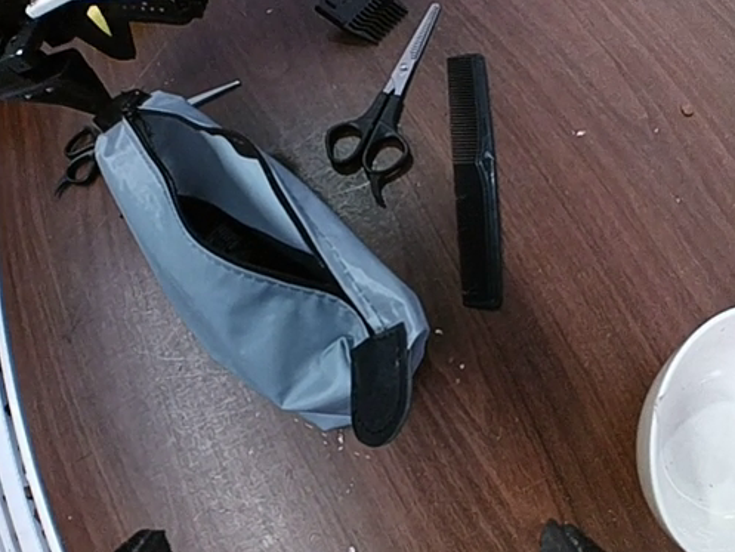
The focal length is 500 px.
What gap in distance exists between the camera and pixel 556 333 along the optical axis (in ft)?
0.818

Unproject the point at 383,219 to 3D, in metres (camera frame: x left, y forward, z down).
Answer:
(-0.009, 0.284, -0.032)

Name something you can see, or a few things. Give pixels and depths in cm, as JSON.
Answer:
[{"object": "slim black comb", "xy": [476, 185], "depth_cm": 28.0}]

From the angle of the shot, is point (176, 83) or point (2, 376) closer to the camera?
point (2, 376)

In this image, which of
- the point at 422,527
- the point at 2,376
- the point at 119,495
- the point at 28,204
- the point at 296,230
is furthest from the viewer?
the point at 28,204

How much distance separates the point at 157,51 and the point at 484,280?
319 mm

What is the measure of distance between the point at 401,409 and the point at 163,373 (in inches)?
7.13

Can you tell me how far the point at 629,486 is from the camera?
219mm

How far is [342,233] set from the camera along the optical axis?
176 mm

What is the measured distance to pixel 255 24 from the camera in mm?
354

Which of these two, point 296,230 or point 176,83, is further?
point 176,83

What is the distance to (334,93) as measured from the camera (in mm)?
318

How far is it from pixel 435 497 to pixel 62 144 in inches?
14.91

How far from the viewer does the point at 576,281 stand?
25.6 cm

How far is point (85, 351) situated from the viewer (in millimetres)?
289

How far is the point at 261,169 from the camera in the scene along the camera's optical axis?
0.599 ft

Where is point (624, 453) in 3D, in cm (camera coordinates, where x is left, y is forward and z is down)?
(-13.3, 22.4, 9.0)

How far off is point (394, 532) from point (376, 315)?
0.134 metres
